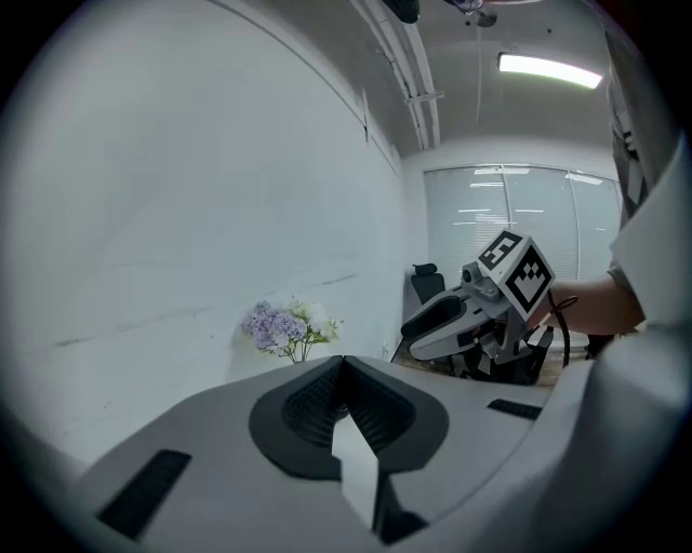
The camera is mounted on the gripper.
please estimate depth for the spot at x=471, y=145
Answer in centimetres. Tell me briefly.
Answer:
140.8cm.
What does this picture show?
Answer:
It shows a fisheye view from a gripper camera in a room, with flowers by a pale wall and another gripper with black and white markers on the right.
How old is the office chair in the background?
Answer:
I can't tell the chair's age from this photo.
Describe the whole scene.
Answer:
A wide fisheye view shows a gripper's dark jaws in the foreground, with a pale wall on the left and a bunch of purple and white flowers near it. On the right, a person's arm is next to a second gripper that carries a cube with black and white square markers. Behind it are a dark chair, windows with blinds and a bright ceiling light.
Give me the range from the camera to the flowers @ x=287, y=328. Answer in centimetres. Tell me briefly.
Answer:
Estimated at 26.9cm.
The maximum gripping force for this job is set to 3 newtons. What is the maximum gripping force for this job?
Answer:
The maximum gripping force is 3 newtons.
